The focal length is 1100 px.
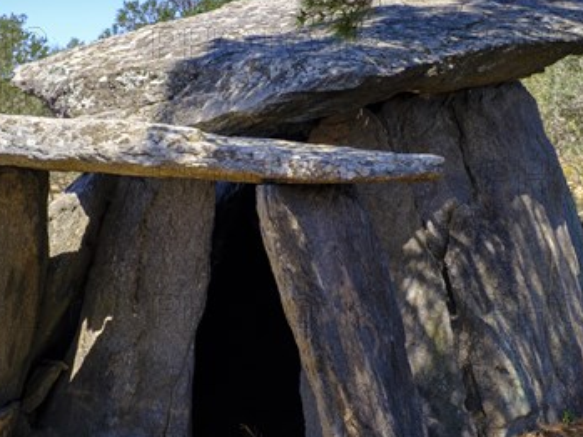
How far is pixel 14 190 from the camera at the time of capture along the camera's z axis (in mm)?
6130

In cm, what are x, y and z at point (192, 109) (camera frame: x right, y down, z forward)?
(-57, -64, 640)

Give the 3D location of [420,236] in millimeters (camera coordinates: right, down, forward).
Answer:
(796, 108, 6781)

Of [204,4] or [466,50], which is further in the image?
[204,4]

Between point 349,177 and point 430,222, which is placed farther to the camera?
point 430,222

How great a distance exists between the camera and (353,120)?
6.96m

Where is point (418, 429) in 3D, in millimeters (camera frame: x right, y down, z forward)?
(688, 1145, 5938)

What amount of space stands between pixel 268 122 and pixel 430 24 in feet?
4.36

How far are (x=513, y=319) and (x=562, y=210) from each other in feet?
3.81

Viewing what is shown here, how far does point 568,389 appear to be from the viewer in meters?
7.00

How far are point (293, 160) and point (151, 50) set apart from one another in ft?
7.26

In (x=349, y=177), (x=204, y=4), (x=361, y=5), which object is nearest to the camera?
(x=349, y=177)

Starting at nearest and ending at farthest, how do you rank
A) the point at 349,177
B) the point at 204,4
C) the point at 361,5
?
the point at 349,177, the point at 361,5, the point at 204,4

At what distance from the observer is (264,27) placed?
7.38 metres

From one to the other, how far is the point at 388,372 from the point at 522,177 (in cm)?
215

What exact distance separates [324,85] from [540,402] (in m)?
2.41

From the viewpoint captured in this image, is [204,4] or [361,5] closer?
[361,5]

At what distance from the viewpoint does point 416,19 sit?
23.2 ft

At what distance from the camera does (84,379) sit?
261 inches

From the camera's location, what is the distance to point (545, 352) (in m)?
6.95

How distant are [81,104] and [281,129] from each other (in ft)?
4.24

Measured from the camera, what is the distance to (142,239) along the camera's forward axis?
670 cm

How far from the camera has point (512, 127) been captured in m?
7.48
